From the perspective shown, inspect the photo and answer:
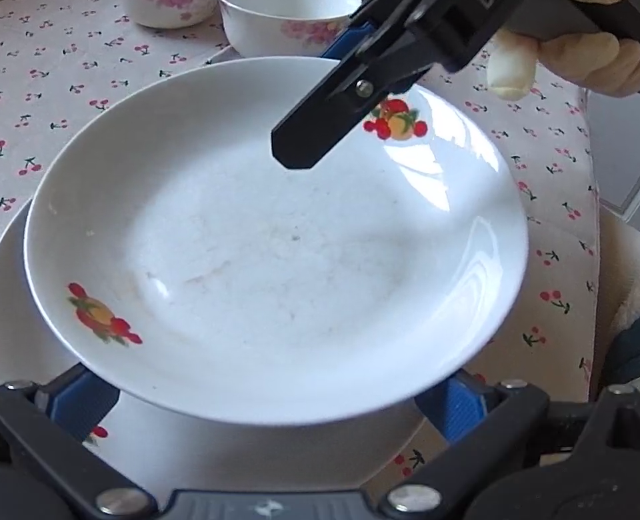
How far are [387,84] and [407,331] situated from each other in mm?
78

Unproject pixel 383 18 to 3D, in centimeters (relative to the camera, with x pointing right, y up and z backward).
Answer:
(3.4, 11.9, -22.6)

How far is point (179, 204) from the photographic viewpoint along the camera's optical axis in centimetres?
19.4

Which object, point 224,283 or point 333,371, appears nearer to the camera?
point 333,371

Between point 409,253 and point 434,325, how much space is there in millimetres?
36

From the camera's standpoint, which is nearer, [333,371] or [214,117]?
[333,371]

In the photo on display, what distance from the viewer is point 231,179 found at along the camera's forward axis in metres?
0.202

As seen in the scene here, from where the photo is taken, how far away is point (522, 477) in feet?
0.213

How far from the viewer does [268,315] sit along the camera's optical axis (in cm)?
16.8

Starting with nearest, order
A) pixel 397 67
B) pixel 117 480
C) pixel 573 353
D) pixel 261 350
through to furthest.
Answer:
pixel 117 480
pixel 397 67
pixel 261 350
pixel 573 353

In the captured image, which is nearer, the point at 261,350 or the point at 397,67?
the point at 397,67

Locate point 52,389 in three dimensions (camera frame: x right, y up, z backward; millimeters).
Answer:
(-58, -30, -96)

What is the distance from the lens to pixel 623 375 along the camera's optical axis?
26.8 centimetres

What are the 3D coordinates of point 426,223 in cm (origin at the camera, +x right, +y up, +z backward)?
(4.1, 1.4, -18.6)

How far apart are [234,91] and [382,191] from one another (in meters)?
0.079

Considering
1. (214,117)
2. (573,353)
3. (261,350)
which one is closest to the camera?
(261,350)

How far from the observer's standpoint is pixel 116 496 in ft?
0.199

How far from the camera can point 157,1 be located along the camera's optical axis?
0.342 metres

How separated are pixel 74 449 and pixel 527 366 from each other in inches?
8.10

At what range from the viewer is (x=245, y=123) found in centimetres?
21.1

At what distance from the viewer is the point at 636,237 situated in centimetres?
42.3

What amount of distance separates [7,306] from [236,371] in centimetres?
10.0

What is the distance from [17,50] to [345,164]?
0.326 m
